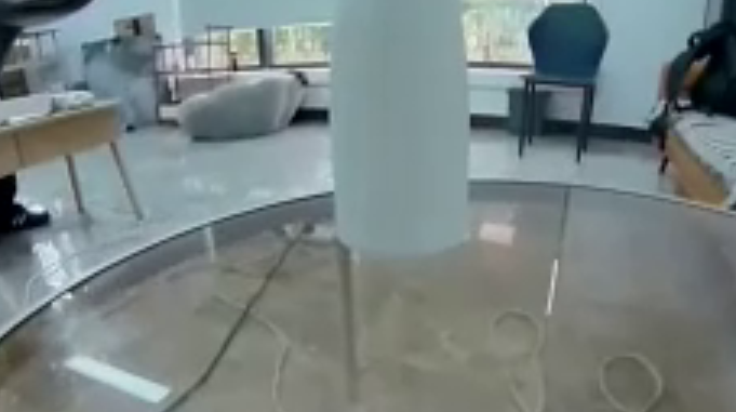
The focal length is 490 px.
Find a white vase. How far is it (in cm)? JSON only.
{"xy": [400, 50], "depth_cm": 25.9}
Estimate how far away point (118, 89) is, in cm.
389.4
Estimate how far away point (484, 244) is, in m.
0.457
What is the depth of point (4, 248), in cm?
162.9
